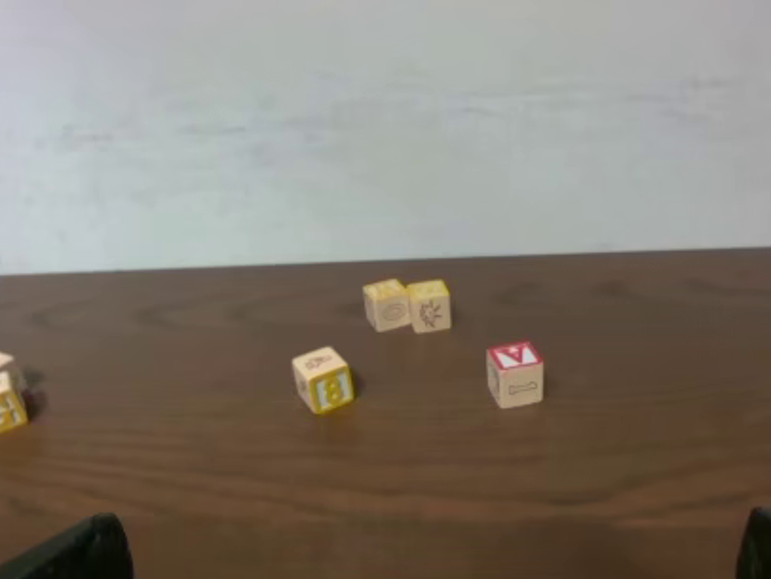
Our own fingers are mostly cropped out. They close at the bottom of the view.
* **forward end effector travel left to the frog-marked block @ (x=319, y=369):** 0.28 metres
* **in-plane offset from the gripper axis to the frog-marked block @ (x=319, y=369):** 0.07 metres to the left / 0.11 metres down
